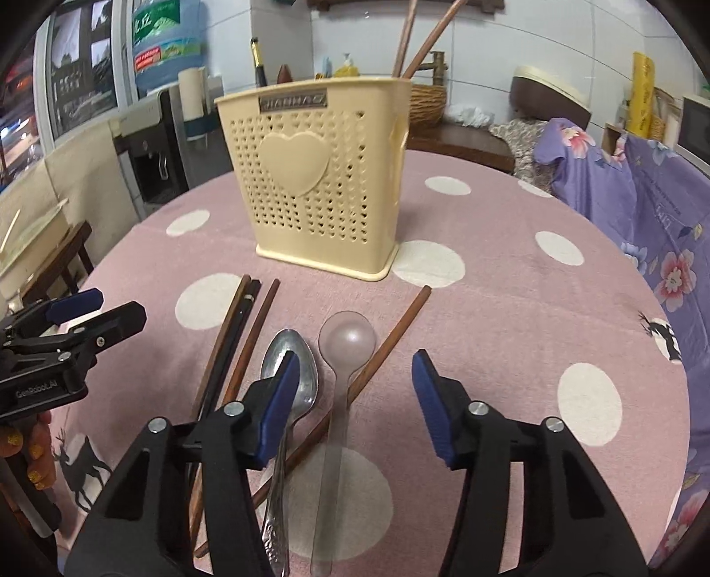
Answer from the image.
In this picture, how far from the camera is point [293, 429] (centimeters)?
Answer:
13.7 centimeters
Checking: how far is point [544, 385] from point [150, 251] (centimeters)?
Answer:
43.4 centimeters
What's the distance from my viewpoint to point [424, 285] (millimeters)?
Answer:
221 millimeters
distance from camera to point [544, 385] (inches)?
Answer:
5.7 inches
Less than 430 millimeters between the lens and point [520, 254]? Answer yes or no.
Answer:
Yes
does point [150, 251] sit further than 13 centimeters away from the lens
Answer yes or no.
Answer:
Yes
